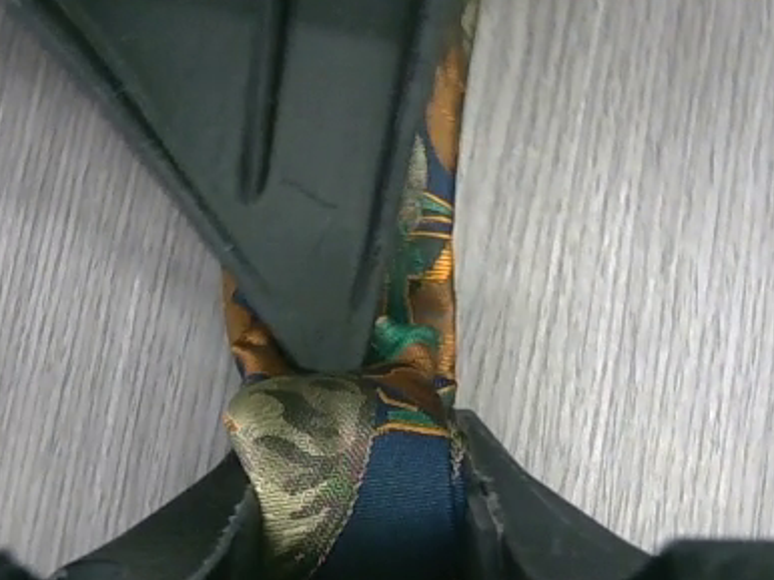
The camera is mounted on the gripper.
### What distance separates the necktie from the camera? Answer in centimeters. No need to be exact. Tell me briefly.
It's roughly 11 centimetres from the lens.

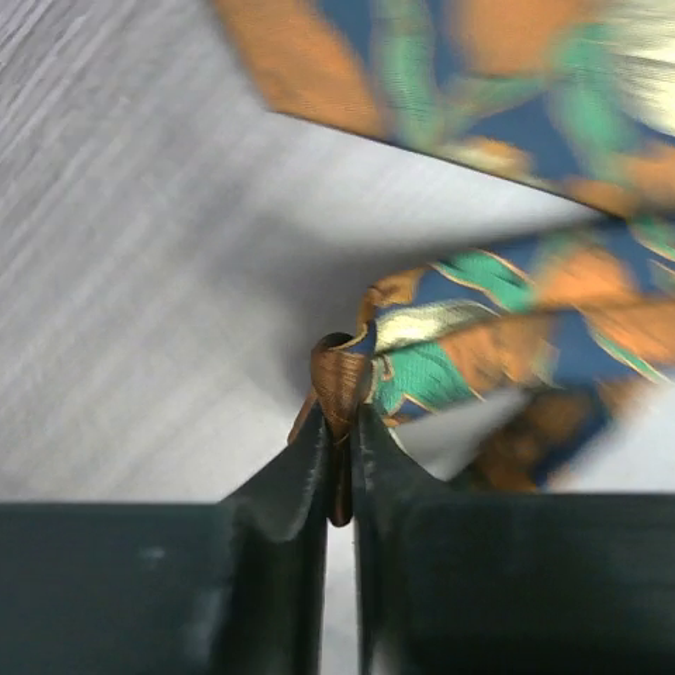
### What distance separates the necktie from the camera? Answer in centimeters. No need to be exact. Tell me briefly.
It's roughly 15 centimetres from the lens.

